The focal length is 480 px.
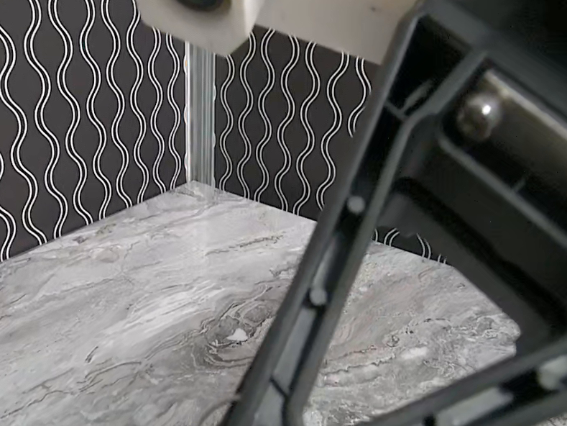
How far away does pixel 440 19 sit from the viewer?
3.25 inches

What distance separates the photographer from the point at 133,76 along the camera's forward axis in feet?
2.420

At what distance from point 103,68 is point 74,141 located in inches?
4.23

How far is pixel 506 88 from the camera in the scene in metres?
0.079

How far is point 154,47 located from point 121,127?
0.129 m

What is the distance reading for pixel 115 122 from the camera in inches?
28.55

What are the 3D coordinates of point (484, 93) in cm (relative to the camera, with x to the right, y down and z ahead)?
(3.1, -1.7, 8.1)

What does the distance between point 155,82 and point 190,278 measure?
0.350 metres

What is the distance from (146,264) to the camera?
596mm

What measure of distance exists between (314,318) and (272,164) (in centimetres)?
76.2

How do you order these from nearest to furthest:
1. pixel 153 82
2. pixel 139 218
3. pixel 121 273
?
pixel 121 273 → pixel 139 218 → pixel 153 82

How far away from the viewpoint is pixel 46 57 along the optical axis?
0.609 m

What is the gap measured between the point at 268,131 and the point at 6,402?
0.559 metres

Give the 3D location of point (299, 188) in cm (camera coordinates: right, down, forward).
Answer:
(2.1, -3.6, 81.9)

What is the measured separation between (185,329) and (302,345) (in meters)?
0.431

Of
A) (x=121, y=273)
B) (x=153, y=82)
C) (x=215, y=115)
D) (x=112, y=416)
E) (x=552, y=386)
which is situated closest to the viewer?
(x=552, y=386)

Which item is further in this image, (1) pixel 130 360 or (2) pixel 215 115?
(2) pixel 215 115

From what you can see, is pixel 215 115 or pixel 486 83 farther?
pixel 215 115

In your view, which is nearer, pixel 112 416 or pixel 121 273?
pixel 112 416

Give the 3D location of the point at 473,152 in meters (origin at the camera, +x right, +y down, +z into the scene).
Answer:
(0.031, -0.009, 0.085)

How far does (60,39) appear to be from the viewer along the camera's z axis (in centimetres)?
62.2

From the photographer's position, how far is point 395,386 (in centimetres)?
44.7

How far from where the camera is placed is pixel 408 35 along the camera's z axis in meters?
0.083
